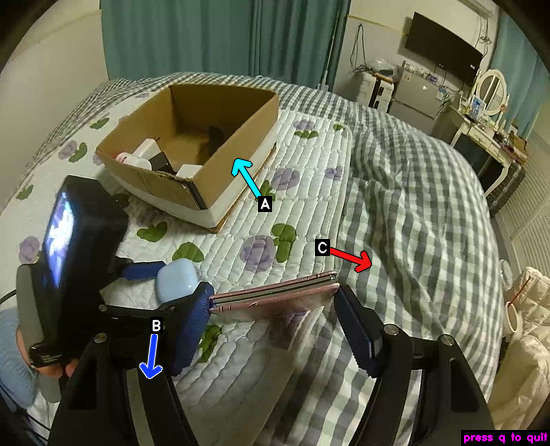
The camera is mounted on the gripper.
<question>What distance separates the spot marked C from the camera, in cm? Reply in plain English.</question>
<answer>About 17.3cm from the camera.</answer>
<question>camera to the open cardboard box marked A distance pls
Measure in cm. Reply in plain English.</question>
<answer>The camera is 22.7cm from the open cardboard box marked A.</answer>
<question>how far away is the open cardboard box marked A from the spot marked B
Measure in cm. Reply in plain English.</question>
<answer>21.9cm</answer>
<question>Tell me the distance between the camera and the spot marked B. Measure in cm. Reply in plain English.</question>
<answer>That's 4.4cm.</answer>
